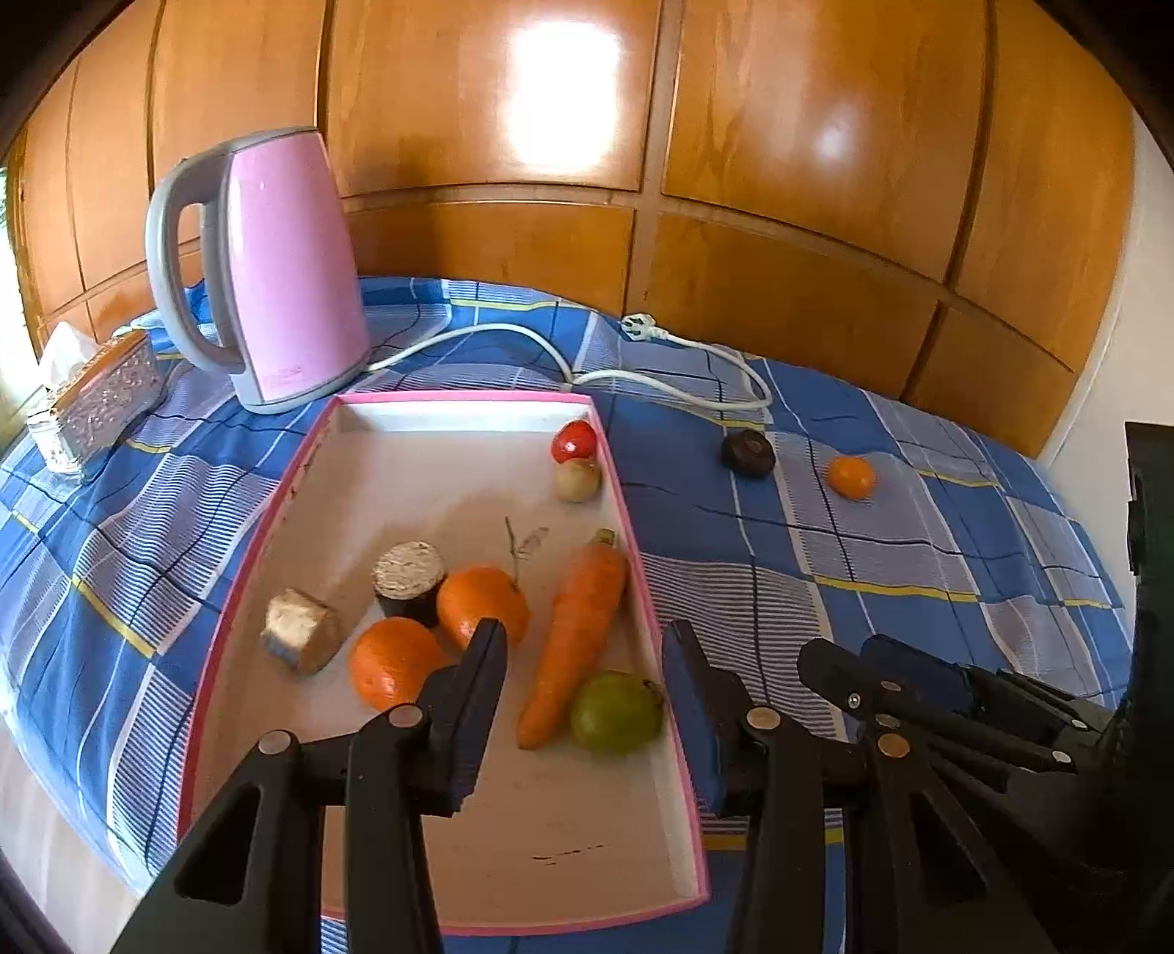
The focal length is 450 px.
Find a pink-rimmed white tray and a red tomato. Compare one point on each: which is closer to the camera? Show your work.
Pink-rimmed white tray: pixel (564, 839), depth ~ 13.3 cm
Red tomato: pixel (577, 439), depth ~ 27.2 cm
Comparison: 13.3 < 27.2
Closer to the camera: pink-rimmed white tray
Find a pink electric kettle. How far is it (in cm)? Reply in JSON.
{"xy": [275, 243], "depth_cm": 23.0}
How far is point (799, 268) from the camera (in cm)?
39.8
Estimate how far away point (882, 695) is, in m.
0.100
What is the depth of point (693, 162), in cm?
34.0
